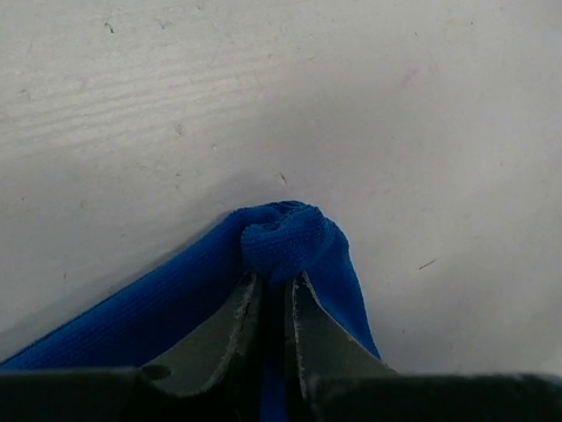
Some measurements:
The spot at <535, 227> or the blue towel seen at <286, 239>, which one's closer? Answer: blue towel seen at <286, 239>
What is the depth value of the spot at <255, 99>, in mm? Just the number. Answer: 166
depth from camera for the spot at <78, 307>
I need it in mm. Just the number. Answer: 145
